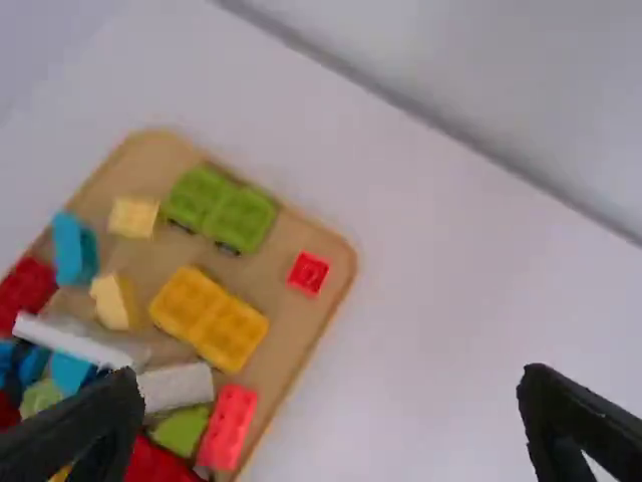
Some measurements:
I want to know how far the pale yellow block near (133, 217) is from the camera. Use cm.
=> approximately 37.0cm
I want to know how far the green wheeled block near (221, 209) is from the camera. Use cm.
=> approximately 37.6cm
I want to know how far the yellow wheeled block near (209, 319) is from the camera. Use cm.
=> approximately 34.2cm
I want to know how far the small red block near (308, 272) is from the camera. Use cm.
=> approximately 37.0cm
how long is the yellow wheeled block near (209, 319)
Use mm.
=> approximately 99mm
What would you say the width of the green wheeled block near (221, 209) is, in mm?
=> approximately 103mm
